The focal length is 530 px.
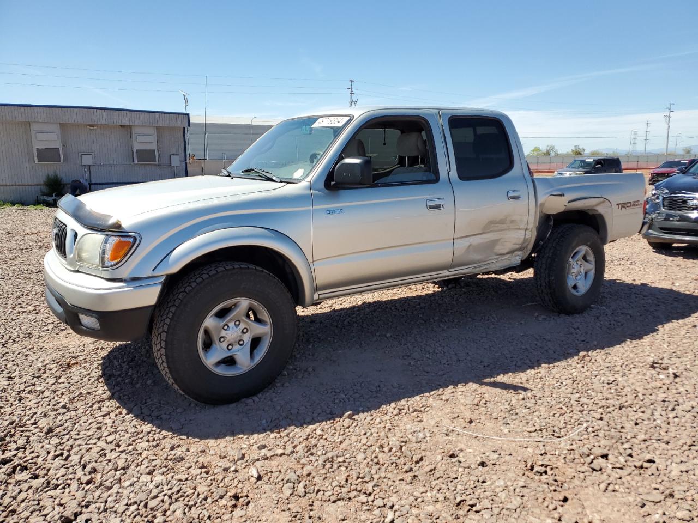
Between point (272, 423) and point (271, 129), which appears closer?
point (272, 423)

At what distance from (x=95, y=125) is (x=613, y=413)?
21.0m

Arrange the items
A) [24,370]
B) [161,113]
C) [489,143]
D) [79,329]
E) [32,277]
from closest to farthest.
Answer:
1. [79,329]
2. [24,370]
3. [489,143]
4. [32,277]
5. [161,113]

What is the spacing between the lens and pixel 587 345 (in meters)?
4.70

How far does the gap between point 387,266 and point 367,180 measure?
0.80 meters

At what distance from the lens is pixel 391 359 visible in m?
4.36

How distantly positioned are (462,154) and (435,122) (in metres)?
0.39

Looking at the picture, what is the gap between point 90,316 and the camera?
10.6ft

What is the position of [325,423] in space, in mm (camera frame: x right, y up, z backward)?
(-148, -1029, -3354)

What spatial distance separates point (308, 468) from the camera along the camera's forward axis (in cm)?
288

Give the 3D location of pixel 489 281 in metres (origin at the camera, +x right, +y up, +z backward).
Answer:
(1.86, -0.27, -6.98)

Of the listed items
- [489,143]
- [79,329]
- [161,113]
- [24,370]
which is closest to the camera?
[79,329]

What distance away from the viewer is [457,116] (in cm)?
484

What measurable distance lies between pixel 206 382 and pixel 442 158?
2.69 metres

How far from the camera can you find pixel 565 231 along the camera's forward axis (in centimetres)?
540

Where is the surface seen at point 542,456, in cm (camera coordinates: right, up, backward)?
(109, -110, -298)

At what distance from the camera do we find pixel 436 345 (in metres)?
4.65

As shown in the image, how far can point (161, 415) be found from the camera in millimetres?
3424

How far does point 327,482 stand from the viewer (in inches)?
109

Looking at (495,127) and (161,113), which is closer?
(495,127)

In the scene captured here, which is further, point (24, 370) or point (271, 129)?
point (271, 129)

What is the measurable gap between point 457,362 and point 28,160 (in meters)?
20.2

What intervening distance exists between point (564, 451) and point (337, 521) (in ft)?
4.64
